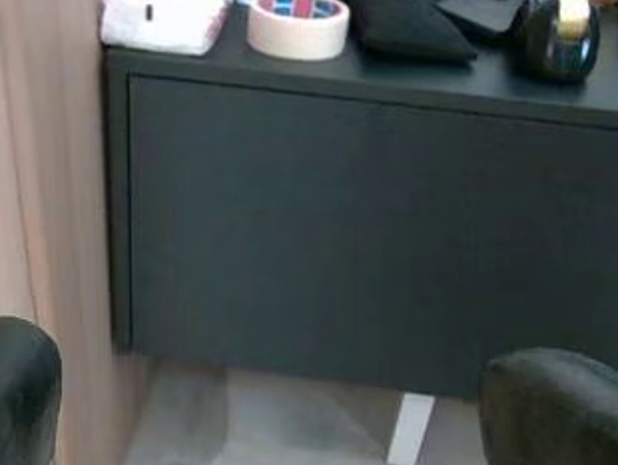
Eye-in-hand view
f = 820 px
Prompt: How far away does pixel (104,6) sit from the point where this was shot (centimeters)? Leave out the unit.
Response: 70.0

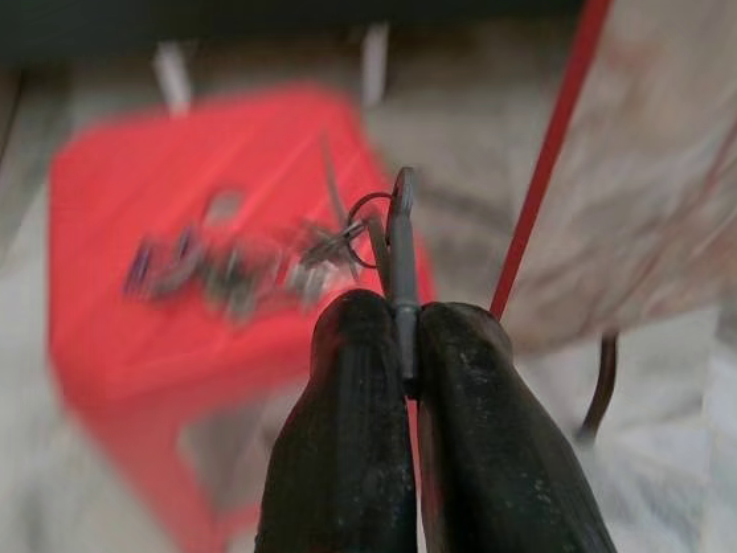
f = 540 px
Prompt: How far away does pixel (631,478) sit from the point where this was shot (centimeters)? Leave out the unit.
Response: 74.8

